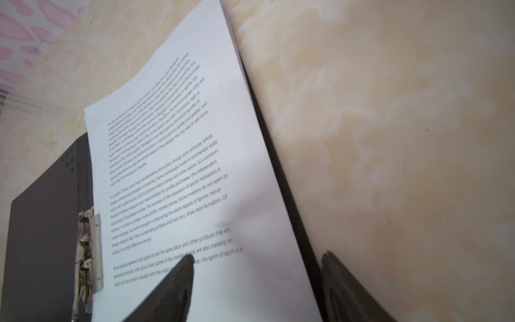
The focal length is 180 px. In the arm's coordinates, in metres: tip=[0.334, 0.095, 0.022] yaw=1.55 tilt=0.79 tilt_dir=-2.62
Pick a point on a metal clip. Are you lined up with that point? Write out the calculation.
Metal clip: at (88, 275)
Where the gripper would land if lowered straight down: (265, 256)
Error right in the picture: about -0.191 m
Error up in the picture: about -0.038 m
Picture right, in the arm's axes = (cos(yaw), sin(yaw)) = (cos(1.55), sin(1.55)) = (0.021, 1.000)
Picture up, in the arm's axes = (-sin(yaw), cos(yaw)) = (-1.000, 0.021)
Move = error right * picture right + error up * picture up = -0.191 * (0.021, 1.000) + (-0.038) * (-1.000, 0.021) = (0.034, -0.192) m
Goal = tip + move = (0.334, 0.095) + (0.034, -0.192) = (0.368, -0.097) m
Length of the move = sqrt(0.034^2 + (-0.192)^2) = 0.195 m
Lined up (within 0.02 m)? 0.195 >= 0.02, so no
